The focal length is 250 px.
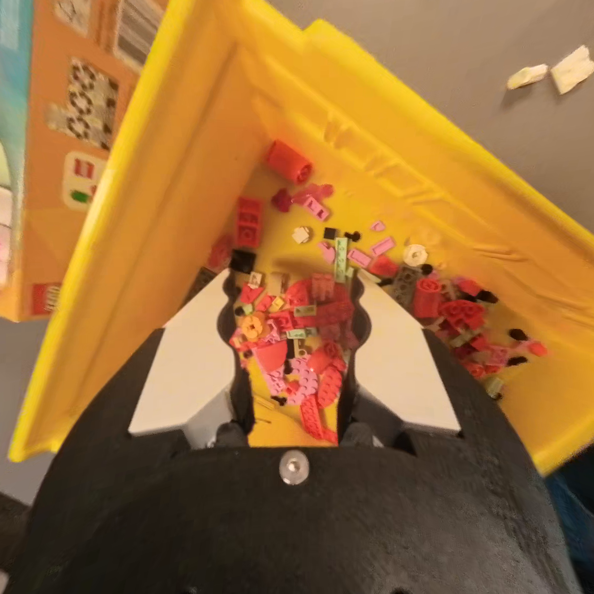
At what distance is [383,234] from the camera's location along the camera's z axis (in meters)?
0.18

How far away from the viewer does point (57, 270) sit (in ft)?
0.47

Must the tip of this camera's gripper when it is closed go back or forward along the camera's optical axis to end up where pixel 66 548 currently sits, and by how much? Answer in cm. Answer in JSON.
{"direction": "back", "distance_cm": 10.9}

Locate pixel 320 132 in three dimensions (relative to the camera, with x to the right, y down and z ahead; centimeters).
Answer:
(1.1, -7.5, 11.4)

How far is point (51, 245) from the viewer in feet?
0.45

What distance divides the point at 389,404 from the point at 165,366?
66 millimetres

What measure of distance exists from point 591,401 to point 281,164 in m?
0.25

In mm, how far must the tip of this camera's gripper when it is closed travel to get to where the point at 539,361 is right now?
208

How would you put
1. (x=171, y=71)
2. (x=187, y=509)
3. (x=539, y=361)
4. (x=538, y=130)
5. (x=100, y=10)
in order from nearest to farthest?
(x=187, y=509), (x=171, y=71), (x=100, y=10), (x=538, y=130), (x=539, y=361)

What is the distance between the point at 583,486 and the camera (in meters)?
0.33

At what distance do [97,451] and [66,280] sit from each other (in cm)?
6.7

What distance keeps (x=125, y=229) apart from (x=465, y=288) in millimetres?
206

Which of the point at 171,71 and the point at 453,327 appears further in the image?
the point at 453,327

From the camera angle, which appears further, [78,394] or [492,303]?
[492,303]

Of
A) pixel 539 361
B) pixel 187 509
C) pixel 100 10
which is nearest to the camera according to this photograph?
pixel 187 509

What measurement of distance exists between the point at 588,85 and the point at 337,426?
0.954 ft

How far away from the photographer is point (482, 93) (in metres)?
0.15

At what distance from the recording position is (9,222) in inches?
4.82

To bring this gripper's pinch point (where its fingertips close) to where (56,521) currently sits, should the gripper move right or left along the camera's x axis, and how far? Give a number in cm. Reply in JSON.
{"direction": "left", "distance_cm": 4.5}

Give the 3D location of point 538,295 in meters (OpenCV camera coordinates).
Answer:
(0.130, -0.001, 0.134)

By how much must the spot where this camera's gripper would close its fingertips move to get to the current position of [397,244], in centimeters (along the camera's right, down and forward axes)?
(7.2, -2.2, 2.6)

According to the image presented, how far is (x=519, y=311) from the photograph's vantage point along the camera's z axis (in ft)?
0.59

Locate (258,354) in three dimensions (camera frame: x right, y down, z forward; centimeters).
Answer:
(-3.0, 4.5, 19.7)

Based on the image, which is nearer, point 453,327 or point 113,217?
point 113,217

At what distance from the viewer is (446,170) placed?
3.35 inches

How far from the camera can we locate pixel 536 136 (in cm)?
15.8

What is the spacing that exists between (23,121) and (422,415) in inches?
7.53
